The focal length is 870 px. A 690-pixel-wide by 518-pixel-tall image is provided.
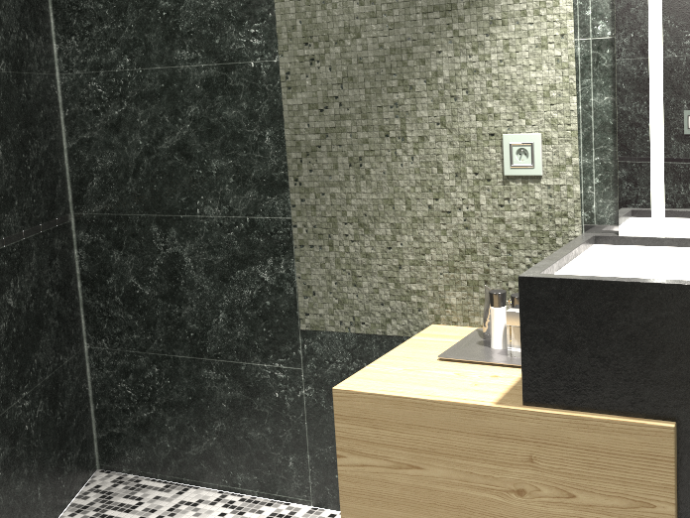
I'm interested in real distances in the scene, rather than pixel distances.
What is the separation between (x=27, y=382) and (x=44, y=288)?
1.17 feet

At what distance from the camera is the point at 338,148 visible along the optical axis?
2943mm

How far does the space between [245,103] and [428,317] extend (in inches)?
39.2

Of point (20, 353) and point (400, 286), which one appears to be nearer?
point (400, 286)

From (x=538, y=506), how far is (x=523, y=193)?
0.97 meters

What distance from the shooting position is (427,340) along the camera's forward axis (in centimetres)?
271

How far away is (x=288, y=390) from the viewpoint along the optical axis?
10.7 ft

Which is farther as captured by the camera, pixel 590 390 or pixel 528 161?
pixel 528 161

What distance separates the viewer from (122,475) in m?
3.73

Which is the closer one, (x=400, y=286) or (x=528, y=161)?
(x=528, y=161)

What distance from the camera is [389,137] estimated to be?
2.83 metres

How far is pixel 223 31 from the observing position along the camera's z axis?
309 cm

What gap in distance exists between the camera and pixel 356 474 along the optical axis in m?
2.37

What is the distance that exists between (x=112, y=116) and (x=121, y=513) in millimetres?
1484

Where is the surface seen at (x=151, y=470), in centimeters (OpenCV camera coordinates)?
(-77, 85, 367)

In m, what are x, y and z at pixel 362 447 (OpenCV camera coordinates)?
(0.05, 0.50, 2.34)

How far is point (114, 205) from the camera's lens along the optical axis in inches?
138

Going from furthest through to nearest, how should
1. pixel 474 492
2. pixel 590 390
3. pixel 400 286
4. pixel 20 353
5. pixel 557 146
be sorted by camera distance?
pixel 20 353, pixel 400 286, pixel 557 146, pixel 474 492, pixel 590 390

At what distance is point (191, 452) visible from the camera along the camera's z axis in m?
3.54

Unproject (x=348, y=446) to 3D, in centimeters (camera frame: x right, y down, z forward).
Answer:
(1, 50, 236)

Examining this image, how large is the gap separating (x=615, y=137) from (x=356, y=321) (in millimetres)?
1104

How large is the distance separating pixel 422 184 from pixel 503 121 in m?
0.35

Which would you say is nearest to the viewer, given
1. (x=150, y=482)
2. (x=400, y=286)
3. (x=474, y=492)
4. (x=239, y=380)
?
(x=474, y=492)
